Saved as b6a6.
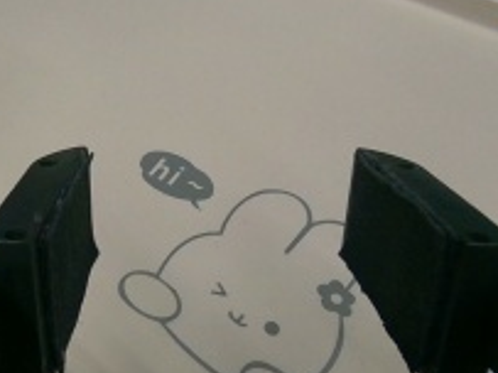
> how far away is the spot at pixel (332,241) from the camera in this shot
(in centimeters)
18.7 centimetres.
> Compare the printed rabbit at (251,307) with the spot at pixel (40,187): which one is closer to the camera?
The spot at pixel (40,187).
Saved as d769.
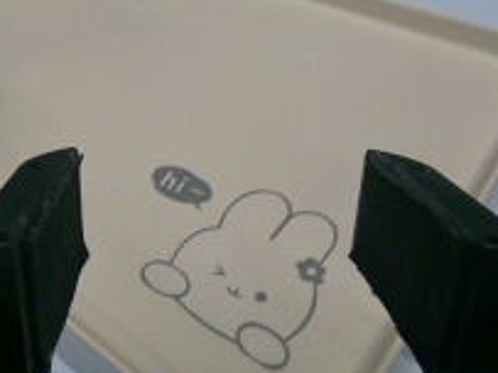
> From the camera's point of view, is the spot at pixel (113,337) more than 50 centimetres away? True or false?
False.
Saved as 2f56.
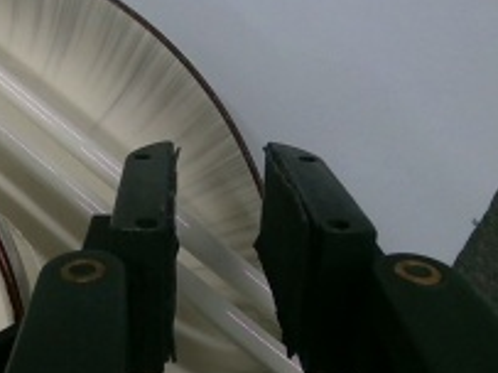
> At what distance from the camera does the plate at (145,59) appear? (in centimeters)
13.5 centimetres.
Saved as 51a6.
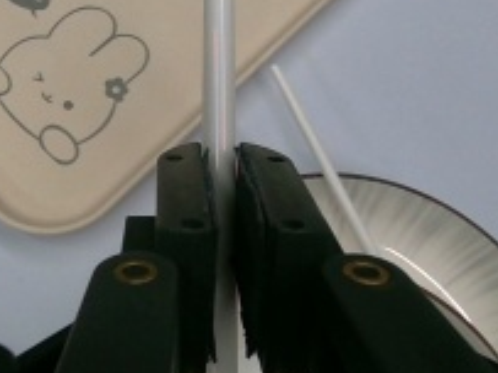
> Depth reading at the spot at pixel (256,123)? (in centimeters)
25.7 centimetres.
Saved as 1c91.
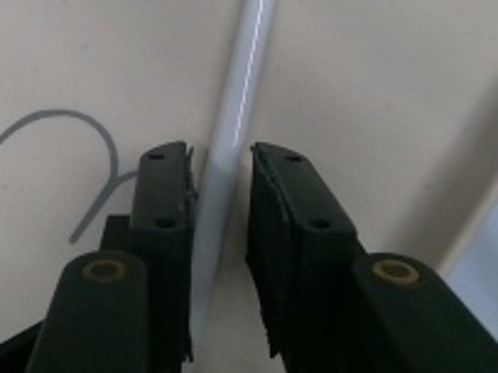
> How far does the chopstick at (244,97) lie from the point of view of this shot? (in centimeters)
11.1 centimetres.
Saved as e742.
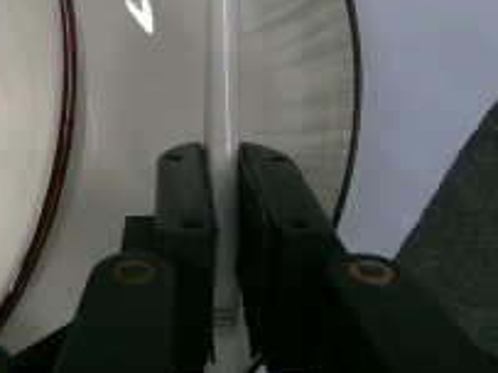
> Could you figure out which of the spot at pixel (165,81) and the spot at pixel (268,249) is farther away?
The spot at pixel (165,81).
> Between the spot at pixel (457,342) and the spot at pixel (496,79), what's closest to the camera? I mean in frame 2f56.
The spot at pixel (457,342).
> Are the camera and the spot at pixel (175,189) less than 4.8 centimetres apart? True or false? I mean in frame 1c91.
False.
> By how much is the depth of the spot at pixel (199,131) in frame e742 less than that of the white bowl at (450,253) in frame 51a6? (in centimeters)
9.9 centimetres.
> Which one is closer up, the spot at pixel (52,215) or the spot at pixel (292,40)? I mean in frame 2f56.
The spot at pixel (52,215).
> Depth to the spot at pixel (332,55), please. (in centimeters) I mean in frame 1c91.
11.6 centimetres.
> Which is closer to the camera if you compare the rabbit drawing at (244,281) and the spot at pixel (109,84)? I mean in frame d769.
The rabbit drawing at (244,281).
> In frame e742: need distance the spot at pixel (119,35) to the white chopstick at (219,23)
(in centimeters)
4.8 centimetres.
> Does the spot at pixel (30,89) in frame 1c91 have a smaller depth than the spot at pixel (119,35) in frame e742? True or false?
True.
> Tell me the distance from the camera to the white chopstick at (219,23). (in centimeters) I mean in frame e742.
9.8 centimetres.
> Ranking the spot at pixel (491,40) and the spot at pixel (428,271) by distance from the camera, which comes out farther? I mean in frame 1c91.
The spot at pixel (491,40).
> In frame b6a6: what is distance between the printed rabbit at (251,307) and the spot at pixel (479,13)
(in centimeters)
20.0 centimetres.
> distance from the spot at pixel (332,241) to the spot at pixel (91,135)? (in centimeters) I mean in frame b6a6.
10.3 centimetres.
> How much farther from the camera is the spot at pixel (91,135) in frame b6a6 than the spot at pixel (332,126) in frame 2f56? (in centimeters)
3.1 centimetres.
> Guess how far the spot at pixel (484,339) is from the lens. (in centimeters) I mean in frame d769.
8.2 centimetres.
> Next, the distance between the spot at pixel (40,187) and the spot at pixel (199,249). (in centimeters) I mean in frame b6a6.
10.0 centimetres.
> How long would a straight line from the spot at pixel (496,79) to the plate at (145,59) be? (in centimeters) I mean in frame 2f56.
13.2 centimetres.
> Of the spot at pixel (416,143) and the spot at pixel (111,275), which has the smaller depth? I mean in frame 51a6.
The spot at pixel (111,275).
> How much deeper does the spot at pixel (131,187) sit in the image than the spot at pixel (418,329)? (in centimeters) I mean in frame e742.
7.2 centimetres.
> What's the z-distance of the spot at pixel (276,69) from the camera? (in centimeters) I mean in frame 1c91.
11.3 centimetres.
